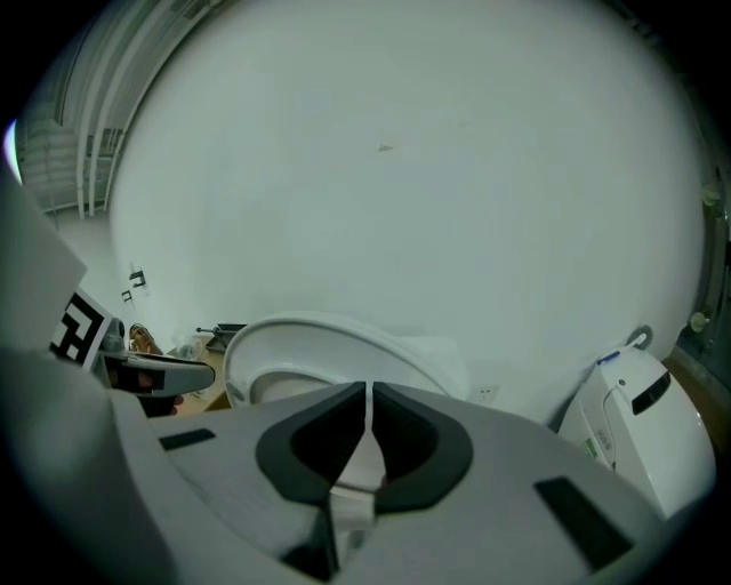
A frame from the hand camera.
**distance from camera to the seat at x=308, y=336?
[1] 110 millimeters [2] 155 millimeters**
2

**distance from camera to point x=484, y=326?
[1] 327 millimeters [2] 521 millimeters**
1

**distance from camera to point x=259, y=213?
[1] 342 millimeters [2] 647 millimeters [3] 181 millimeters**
1

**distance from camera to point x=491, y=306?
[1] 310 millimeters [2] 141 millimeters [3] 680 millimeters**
1

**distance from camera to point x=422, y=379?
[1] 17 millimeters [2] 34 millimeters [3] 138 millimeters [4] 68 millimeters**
3

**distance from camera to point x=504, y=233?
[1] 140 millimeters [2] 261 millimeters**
2

